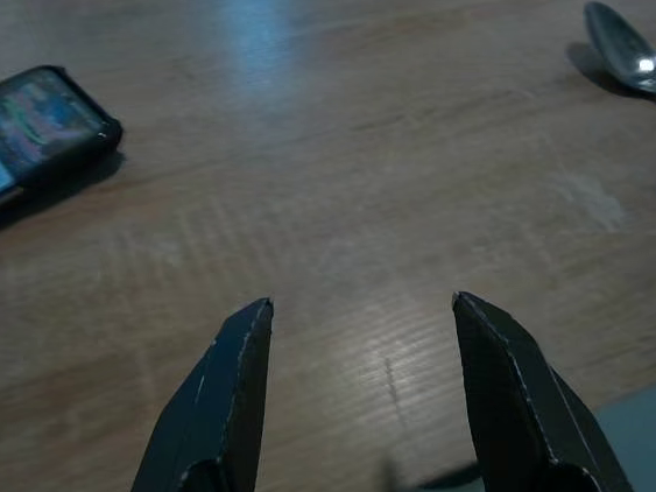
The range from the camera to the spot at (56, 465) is 0.152 metres.
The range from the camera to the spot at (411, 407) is 0.171 metres.
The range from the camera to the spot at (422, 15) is 0.310 metres.
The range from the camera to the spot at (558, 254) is 0.210 metres.
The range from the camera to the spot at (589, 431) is 0.069 metres.
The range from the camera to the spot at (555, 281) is 0.203 metres.
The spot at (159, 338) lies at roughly 0.177 metres from the camera.
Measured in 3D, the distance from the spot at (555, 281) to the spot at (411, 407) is 0.085 metres.
